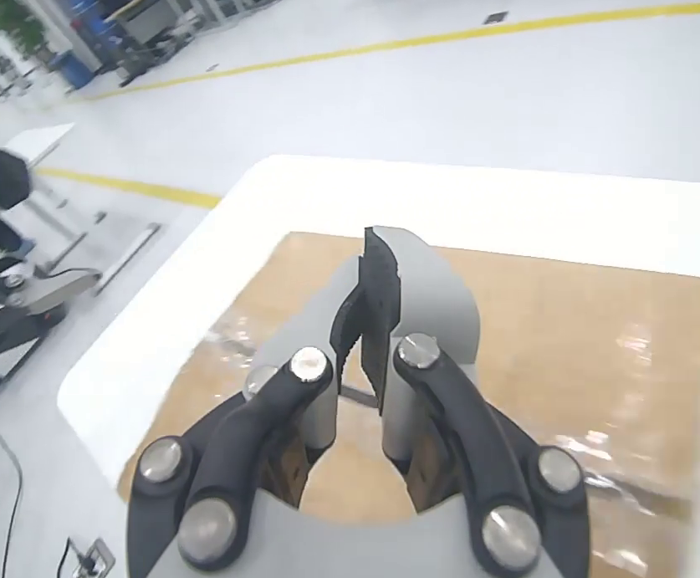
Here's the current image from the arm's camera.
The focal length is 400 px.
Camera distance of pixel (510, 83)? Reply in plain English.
The depth is 1.67 meters.
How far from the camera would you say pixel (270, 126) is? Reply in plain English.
2.37 meters or so.
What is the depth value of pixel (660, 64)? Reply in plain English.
Close to 1.37 meters.
